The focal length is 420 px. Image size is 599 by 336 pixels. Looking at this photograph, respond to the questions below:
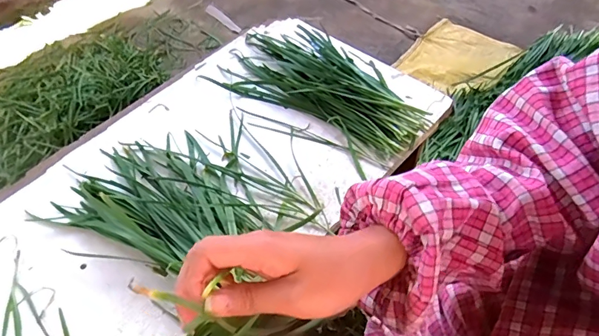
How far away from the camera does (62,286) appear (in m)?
0.506

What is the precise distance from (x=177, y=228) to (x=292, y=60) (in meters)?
0.332

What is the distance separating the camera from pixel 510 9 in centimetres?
116.2

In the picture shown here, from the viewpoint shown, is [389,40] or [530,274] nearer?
[530,274]

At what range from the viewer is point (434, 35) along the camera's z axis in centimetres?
111.1

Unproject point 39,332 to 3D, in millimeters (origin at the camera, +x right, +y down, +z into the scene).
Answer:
(-295, 187, 476)

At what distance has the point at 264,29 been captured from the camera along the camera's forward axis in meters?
0.763

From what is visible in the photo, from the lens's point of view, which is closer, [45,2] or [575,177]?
[575,177]

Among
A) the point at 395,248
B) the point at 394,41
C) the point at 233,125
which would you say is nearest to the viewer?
the point at 395,248

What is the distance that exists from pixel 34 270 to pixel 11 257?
4.2 centimetres

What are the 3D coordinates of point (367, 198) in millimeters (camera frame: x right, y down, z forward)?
(42, 19, 262)

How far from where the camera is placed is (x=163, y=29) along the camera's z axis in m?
1.216

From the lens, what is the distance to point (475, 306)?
329 mm

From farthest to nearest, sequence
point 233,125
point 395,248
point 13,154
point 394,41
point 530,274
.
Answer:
point 394,41 → point 13,154 → point 233,125 → point 530,274 → point 395,248

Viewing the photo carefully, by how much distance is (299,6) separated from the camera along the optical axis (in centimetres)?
122.8

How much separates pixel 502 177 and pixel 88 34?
4.056 ft

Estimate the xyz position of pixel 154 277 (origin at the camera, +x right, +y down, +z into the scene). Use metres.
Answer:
(-0.177, 0.133, 0.512)

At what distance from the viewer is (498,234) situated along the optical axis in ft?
0.839

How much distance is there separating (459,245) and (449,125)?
2.199 ft

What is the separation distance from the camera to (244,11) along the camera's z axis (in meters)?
1.221

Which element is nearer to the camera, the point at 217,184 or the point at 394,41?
the point at 217,184

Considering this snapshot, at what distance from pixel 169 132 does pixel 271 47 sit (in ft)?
0.749

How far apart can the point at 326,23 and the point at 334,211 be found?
0.782 m
